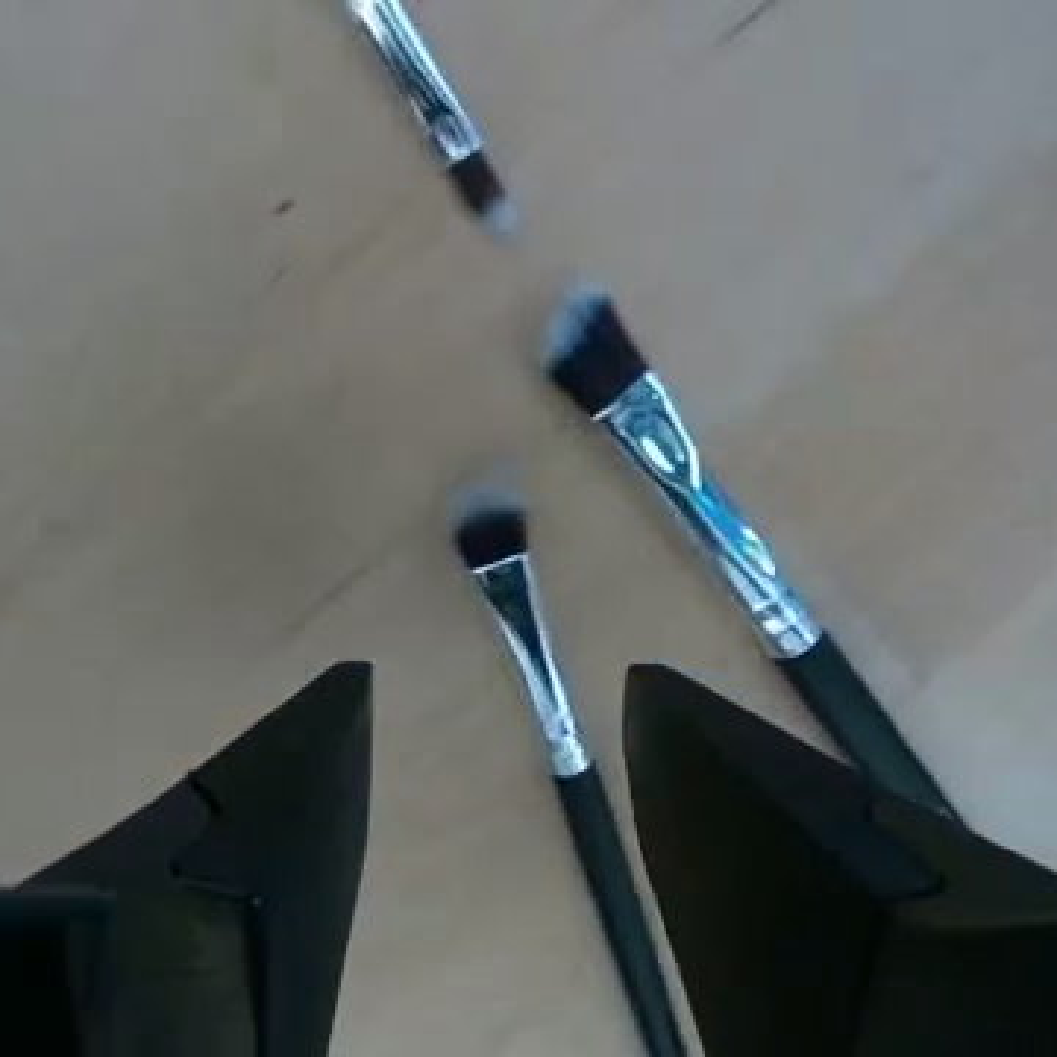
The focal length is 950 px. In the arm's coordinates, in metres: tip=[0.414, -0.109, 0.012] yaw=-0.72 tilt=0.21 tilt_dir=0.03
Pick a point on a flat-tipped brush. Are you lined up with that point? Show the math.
Flat-tipped brush: at (597, 368)
Spot straight below the gripper: (468, 661)
Error right in the picture ≈ 0.014 m
Error up in the picture ≈ 0.037 m
Picture right, in the arm's axes = (cos(yaw), sin(yaw)) = (cos(-0.72), sin(-0.72)) = (0.752, -0.659)
Picture up, in the arm's axes = (-sin(yaw), cos(yaw)) = (0.659, 0.752)
Move = error right * picture right + error up * picture up = 0.014 * (0.752, -0.659) + 0.037 * (0.659, 0.752) = (0.035, 0.019) m
New position = tip + move = (0.414, -0.109) + (0.035, 0.019) = (0.449, -0.090) m
Distance to move = sqrt(0.035^2 + 0.019^2) = 0.040 m
Lined up (within 0.02 m)? 0.040 >= 0.02, so no
